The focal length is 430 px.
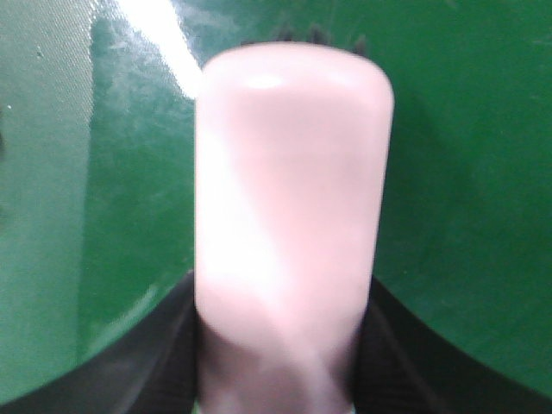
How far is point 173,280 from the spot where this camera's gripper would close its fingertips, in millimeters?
117

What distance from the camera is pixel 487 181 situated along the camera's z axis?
197 millimetres

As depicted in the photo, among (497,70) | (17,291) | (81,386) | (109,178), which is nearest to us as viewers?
(81,386)

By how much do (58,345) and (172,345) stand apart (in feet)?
0.613

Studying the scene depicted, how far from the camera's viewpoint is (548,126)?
0.189 metres

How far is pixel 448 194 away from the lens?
0.200 metres

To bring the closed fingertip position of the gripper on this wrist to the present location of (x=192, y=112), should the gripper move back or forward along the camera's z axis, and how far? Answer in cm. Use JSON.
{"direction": "forward", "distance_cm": 7.9}

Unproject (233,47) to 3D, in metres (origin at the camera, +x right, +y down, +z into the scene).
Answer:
(-0.019, -0.065, 0.190)

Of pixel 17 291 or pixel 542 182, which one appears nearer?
pixel 542 182

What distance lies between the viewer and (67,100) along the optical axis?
202 mm

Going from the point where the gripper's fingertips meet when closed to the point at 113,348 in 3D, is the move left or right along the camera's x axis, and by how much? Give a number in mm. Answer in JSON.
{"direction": "left", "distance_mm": 30}

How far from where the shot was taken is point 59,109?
204mm

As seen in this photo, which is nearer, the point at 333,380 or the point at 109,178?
the point at 333,380

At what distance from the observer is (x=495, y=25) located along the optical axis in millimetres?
181

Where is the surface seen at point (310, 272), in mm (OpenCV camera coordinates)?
(8, 17, 92)

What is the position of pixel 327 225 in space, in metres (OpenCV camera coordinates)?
(0.011, 0.007, 0.090)

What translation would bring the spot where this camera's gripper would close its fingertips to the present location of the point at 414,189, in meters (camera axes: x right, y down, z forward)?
(0.065, -0.031, 0.080)

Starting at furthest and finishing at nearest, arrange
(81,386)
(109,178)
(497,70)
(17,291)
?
(17,291), (109,178), (497,70), (81,386)

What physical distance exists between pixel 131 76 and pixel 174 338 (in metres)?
0.143

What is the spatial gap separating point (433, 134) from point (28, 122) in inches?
7.49

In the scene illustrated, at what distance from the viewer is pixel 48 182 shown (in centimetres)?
21.4

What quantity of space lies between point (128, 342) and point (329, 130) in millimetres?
56

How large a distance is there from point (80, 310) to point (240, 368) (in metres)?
0.166

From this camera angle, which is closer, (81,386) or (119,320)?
(81,386)

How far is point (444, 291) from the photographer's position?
21.3 cm

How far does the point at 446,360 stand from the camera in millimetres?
76

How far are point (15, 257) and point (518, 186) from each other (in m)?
0.252
